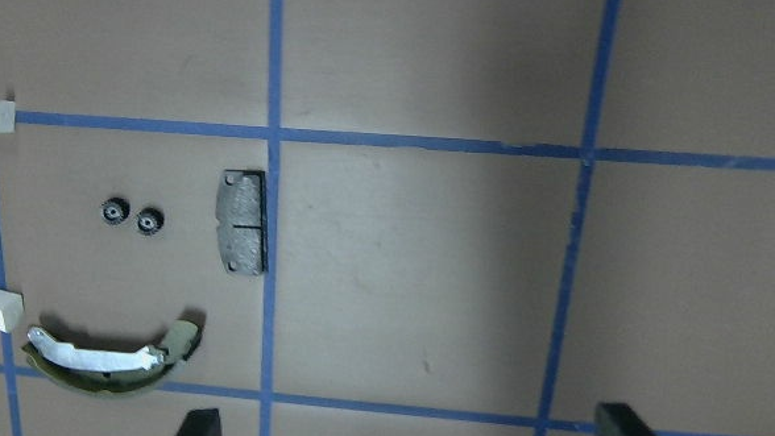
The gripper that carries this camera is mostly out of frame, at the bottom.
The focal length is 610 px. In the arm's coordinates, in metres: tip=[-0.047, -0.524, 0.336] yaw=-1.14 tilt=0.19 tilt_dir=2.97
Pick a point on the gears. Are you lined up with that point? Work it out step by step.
Gears: pixel (152, 221)
Spot straight below the gripper: (417, 162)
Gap right in the image ≈ -0.222 m
Gap up in the image ≈ -0.053 m
Image right, in the arm's axes = (cos(yaw), sin(yaw)) = (cos(-1.14), sin(-1.14)) = (0.418, -0.909)
Image up, in the arm's axes = (-sin(yaw), cos(yaw)) = (0.909, 0.418)
Move = gap right × image right + gap up × image up = -0.222 × (0.418, -0.909) + (-0.053) × (0.909, 0.418) = (-0.141, 0.180) m
Goal = tip + move = (-0.047, -0.524) + (-0.141, 0.180) = (-0.188, -0.344) m
Distance to move = √((-0.141)² + 0.180²) = 0.229 m
Lined up (within 0.02 m)? 0.229 ≥ 0.02, so no
